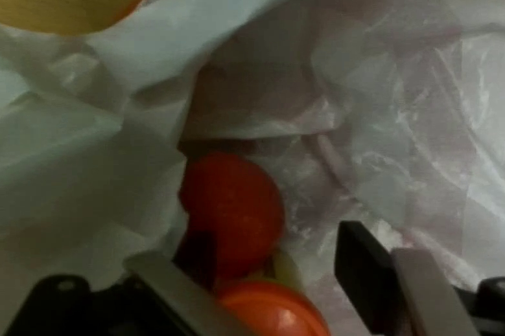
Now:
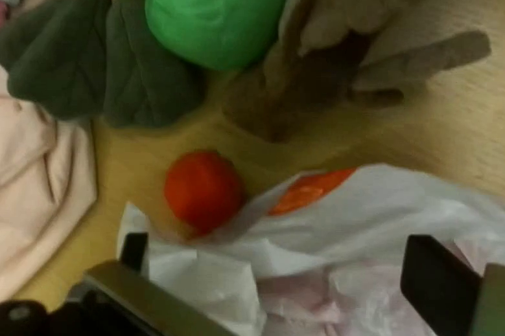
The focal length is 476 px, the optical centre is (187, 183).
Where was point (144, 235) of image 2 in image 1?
on the gripper
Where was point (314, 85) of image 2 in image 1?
out of view
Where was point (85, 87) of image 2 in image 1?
out of view
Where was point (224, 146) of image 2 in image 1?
out of view
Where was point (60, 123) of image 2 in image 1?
out of view
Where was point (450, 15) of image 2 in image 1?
out of view
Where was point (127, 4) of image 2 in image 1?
out of view
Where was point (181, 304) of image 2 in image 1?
on the gripper
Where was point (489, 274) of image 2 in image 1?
on the gripper
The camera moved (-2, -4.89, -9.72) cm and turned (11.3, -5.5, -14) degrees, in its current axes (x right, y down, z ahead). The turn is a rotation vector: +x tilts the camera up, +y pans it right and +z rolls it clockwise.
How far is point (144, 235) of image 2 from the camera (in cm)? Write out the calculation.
Match in image 1: it moves with the camera, so can't triangulate
Depth by eye ~ 15.1 cm
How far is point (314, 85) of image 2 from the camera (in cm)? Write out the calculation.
Match in image 1: out of view, so can't triangulate
Depth by eye ~ 23.0 cm
